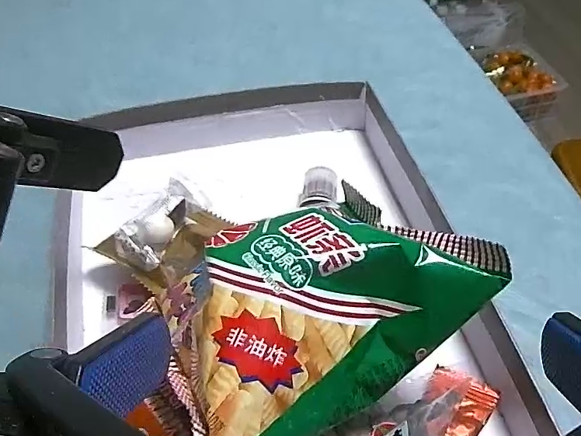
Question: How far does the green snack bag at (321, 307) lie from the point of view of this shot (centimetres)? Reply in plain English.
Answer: In this image, the depth of the green snack bag at (321, 307) is roughly 18.4 centimetres.

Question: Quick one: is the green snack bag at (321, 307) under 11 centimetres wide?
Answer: Yes.

